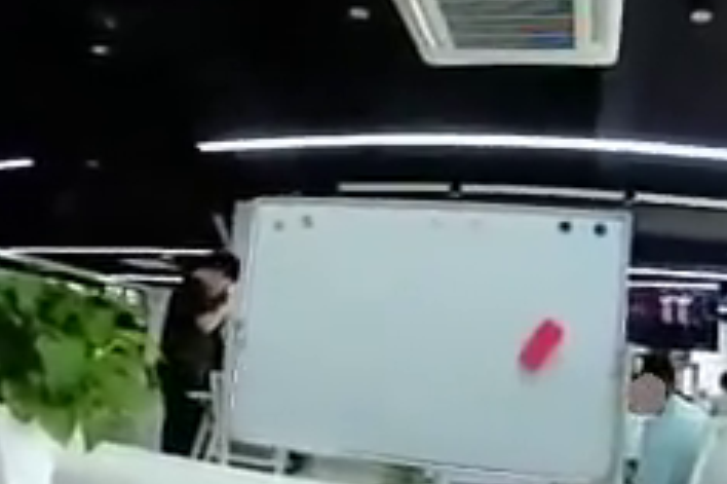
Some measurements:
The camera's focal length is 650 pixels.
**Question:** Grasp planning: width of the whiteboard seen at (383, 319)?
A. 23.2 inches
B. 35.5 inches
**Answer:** A

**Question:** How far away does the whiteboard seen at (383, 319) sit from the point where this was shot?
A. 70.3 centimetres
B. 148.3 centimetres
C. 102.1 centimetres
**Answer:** B

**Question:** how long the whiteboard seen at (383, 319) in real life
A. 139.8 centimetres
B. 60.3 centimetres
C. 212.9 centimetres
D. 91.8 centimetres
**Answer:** D

